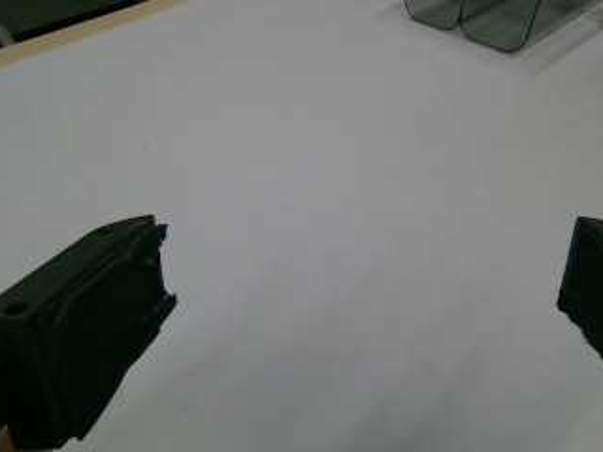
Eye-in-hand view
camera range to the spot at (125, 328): 0.08m.
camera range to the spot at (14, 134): 0.29m.
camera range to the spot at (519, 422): 0.14m.
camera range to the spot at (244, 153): 0.26m.
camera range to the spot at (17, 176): 0.26m.
